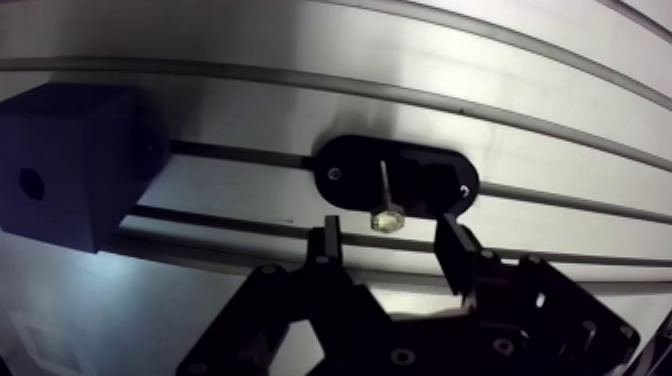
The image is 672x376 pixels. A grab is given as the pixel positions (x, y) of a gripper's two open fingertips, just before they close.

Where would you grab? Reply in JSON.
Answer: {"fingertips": [[337, 212], [479, 153]]}

